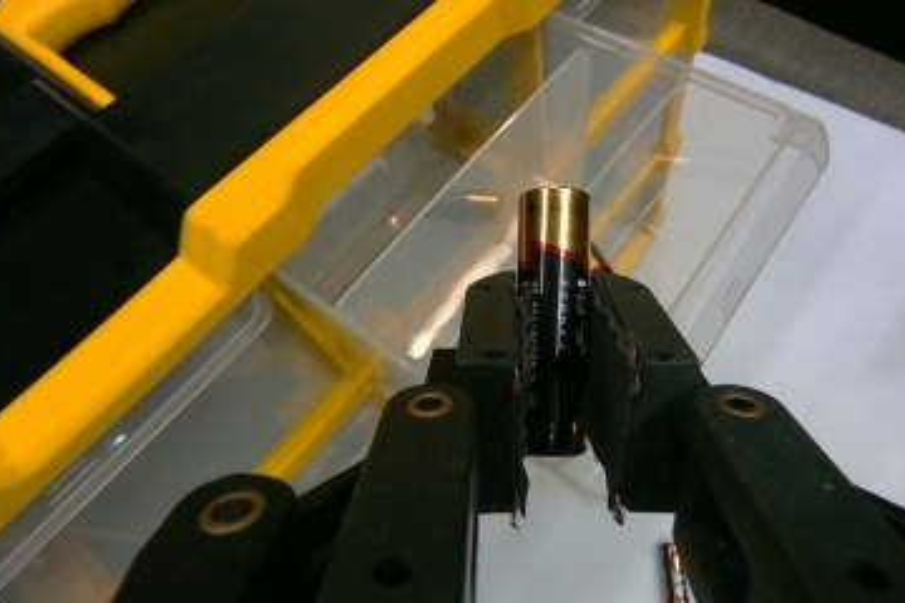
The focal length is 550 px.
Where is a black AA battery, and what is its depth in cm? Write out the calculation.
Pixel: (551, 212)
Opposite edges: (554, 189), (554, 453)
Span in the image = 453 - 189 = 264 px
Actual span: about 4.3 cm
Depth = focal length * actual span / span in the image = 550 * 4.3 / 264 = 9.0 cm
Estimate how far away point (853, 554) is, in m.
0.047
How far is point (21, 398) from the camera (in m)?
0.114
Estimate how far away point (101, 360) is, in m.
0.117
